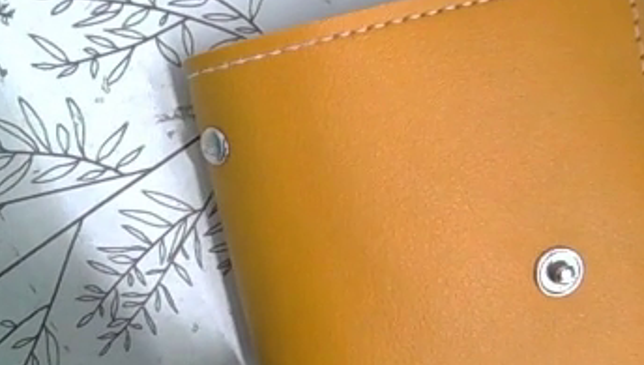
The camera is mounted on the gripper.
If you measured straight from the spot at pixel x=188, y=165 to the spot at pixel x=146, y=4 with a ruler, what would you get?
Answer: 30 millimetres
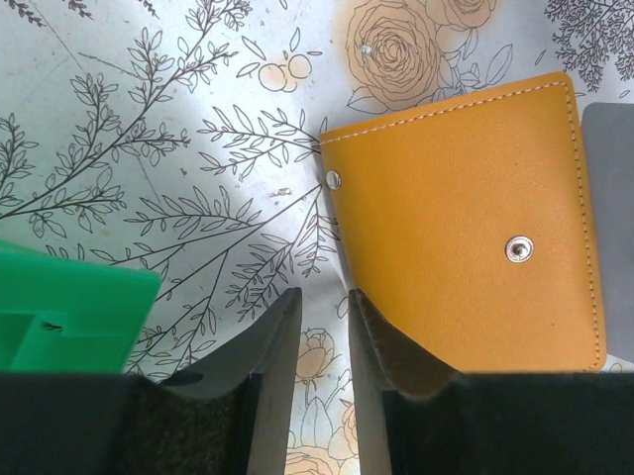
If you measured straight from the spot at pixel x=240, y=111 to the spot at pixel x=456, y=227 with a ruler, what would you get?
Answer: 80 millimetres
